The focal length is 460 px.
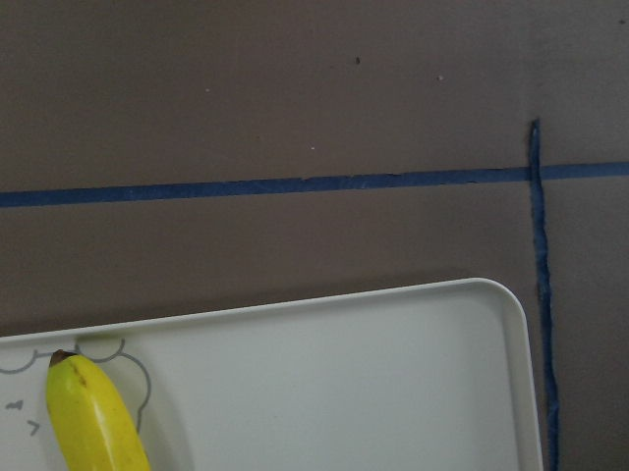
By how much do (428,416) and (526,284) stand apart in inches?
4.54

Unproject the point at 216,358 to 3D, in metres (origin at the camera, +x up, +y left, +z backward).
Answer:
(-0.080, 0.065, -0.301)

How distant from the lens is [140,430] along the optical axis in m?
0.29

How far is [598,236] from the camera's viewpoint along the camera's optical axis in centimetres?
33.1

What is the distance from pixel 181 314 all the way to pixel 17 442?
12.9 cm

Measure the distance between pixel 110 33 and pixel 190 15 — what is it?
0.06 metres

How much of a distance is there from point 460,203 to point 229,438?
22.4 cm

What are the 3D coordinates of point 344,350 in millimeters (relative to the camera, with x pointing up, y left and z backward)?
(-76, -20, -309)

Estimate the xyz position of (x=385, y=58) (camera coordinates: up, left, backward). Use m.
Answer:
(0.128, -0.050, -0.325)

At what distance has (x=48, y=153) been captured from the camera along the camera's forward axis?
303 millimetres

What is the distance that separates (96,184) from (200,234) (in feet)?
0.25

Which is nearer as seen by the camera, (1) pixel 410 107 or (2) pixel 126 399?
(2) pixel 126 399

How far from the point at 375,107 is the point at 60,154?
21.6 cm

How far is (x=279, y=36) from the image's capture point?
320 mm

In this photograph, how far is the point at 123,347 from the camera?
0.973 ft

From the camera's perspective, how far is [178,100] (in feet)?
1.02

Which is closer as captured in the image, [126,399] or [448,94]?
[126,399]

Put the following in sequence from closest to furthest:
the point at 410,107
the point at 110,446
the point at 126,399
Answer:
the point at 110,446, the point at 126,399, the point at 410,107

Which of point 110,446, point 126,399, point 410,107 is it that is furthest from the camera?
point 410,107

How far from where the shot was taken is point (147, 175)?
307 millimetres

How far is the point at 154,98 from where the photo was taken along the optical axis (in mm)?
311

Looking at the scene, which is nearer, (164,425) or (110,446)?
(110,446)

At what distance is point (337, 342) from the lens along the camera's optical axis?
1.013ft
